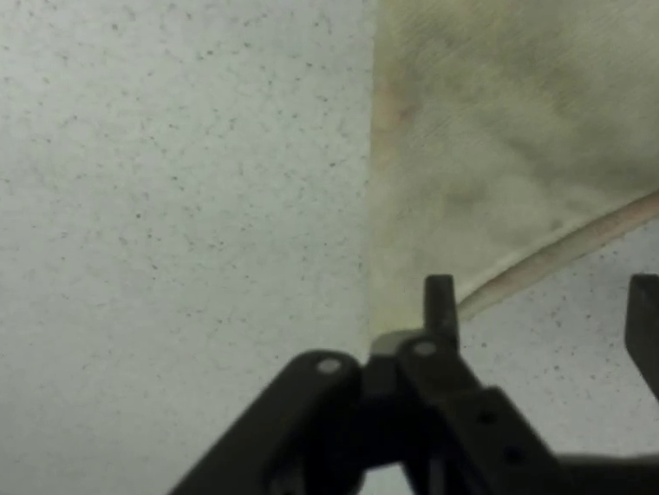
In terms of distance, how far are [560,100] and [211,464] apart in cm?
16.9

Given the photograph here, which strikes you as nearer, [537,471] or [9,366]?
[537,471]

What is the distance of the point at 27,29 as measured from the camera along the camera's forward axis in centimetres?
25.3

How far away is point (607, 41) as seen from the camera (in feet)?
0.637

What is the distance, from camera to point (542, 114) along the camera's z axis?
0.214m

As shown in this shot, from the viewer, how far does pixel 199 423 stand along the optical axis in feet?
1.240

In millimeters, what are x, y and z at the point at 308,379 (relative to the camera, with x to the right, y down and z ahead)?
(-3, 23, 116)

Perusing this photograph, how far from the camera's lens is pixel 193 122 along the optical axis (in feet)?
0.845

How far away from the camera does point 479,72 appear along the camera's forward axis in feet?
0.692

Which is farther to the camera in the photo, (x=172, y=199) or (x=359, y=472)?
(x=172, y=199)

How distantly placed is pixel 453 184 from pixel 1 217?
0.210 m

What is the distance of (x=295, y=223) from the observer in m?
0.275

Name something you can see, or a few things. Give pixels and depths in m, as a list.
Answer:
- towel (574, 92): 0.206 m

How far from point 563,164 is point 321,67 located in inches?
3.72

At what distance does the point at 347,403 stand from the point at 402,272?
0.529 feet

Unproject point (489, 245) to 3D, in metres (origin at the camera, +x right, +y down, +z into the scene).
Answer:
(0.065, -0.001, 0.252)

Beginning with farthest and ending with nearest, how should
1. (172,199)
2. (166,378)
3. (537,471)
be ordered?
(166,378), (172,199), (537,471)

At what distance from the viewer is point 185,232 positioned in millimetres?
293
